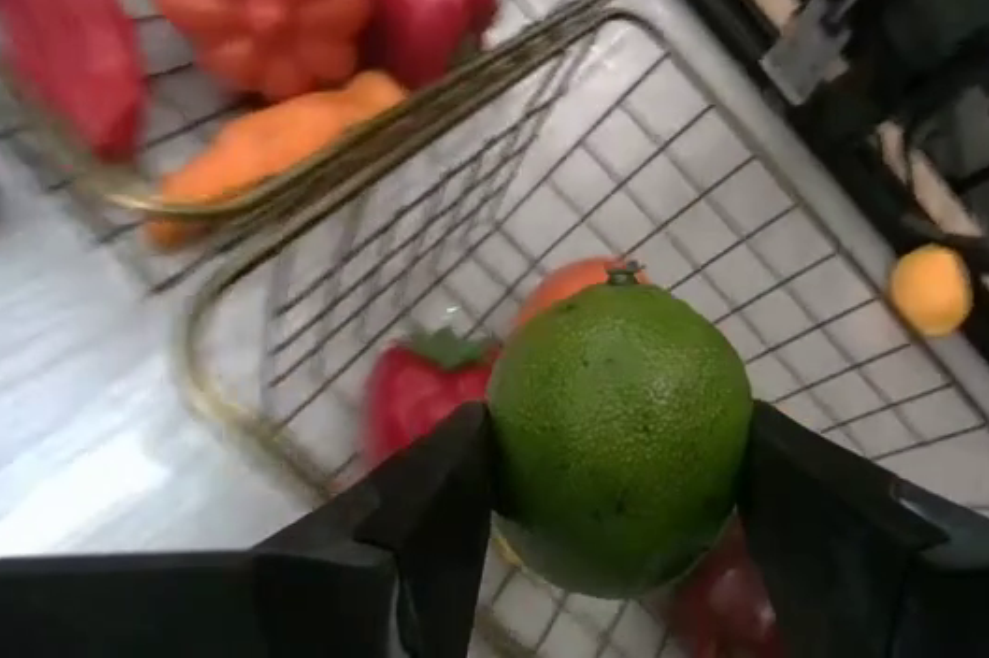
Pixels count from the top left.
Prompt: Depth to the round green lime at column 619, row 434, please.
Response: 8.5 cm

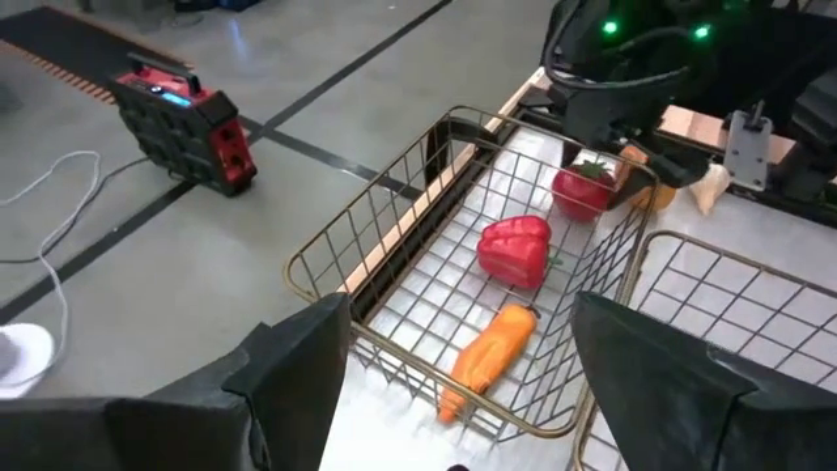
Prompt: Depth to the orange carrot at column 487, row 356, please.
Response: 35.5 cm

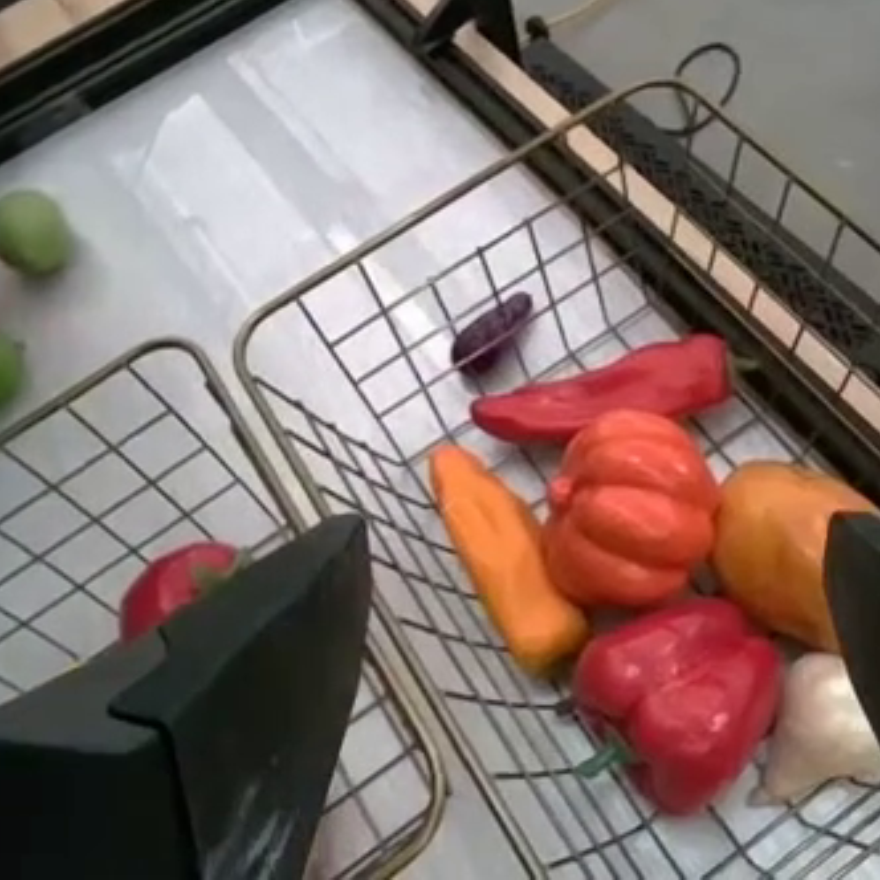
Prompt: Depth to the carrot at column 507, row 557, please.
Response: 37.9 cm

